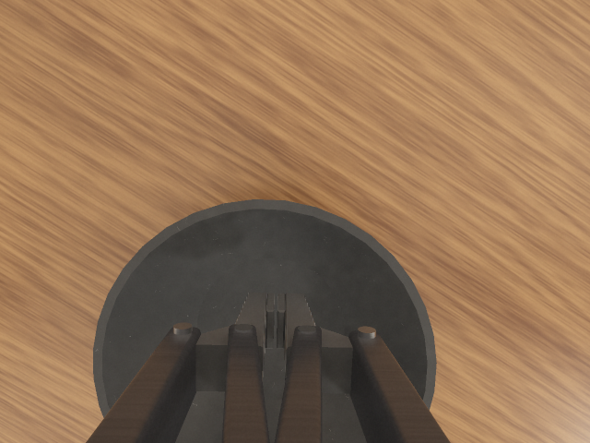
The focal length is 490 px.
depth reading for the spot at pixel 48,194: 194 millimeters
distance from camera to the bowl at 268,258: 192 millimeters
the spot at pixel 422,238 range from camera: 195 millimeters
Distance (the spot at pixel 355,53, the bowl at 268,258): 85 millimeters
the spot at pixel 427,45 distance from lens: 185 millimeters
